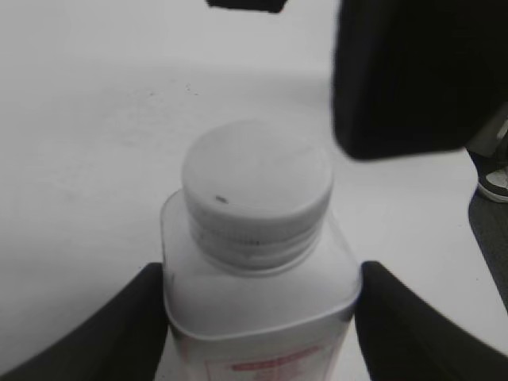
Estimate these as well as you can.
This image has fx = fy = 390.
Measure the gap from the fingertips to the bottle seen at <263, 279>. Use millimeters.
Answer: The bottle seen at <263, 279> is 22 mm away.
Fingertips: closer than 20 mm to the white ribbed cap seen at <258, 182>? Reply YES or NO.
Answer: NO
